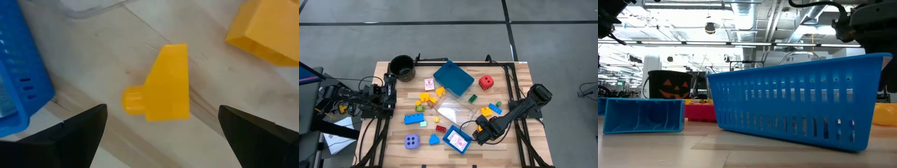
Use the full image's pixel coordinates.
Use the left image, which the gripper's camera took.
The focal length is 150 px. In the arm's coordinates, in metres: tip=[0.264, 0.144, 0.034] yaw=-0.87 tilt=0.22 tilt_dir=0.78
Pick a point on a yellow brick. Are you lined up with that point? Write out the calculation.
Yellow brick: pixel (166, 84)
Going straight down, the gripper lands at: (163, 105)
Gap right in the image: about 0.003 m
Gap up in the image: about 0.017 m
Image right, in the arm's axes = (cos(yaw), sin(yaw)) = (cos(-0.87), sin(-0.87)) = (0.645, -0.764)
Image up, in the arm's axes = (-sin(yaw), cos(yaw)) = (0.764, 0.645)
Move = gap right * image right + gap up * image up = 0.003 * (0.645, -0.764) + 0.017 * (0.764, 0.645) = (0.015, 0.009) m
Target = tip + move = (0.264, 0.144) + (0.015, 0.009) = (0.279, 0.153) m
Distance to move = sqrt(0.015^2 + 0.009^2) = 0.017 m
Lined up (within 0.02 m)? 0.017 < 0.02, so yes
